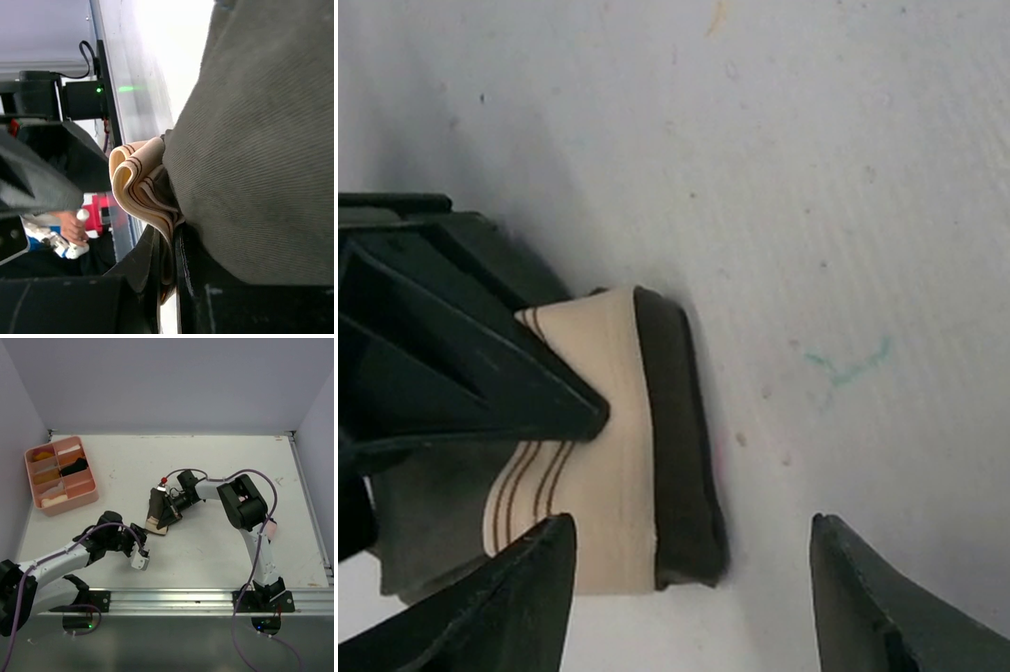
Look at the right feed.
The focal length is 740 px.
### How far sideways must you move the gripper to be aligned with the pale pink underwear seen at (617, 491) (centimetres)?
Left 2.2 centimetres.

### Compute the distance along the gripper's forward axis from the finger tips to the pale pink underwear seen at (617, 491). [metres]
0.027 metres.

